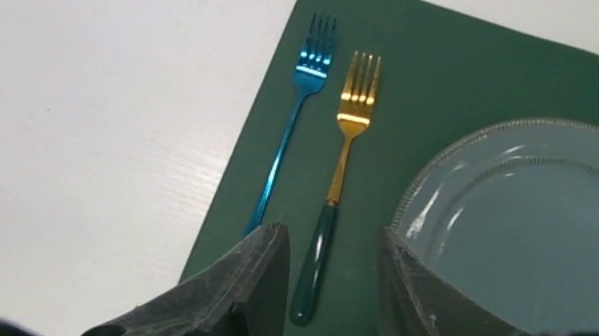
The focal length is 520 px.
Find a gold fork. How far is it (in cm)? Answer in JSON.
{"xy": [364, 68], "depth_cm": 38.5}
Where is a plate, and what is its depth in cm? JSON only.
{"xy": [548, 219], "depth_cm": 35.4}
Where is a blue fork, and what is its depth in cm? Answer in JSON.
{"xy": [318, 51], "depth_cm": 38.5}
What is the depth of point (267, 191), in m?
0.367
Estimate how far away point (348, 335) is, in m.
0.349
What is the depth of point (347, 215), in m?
0.365
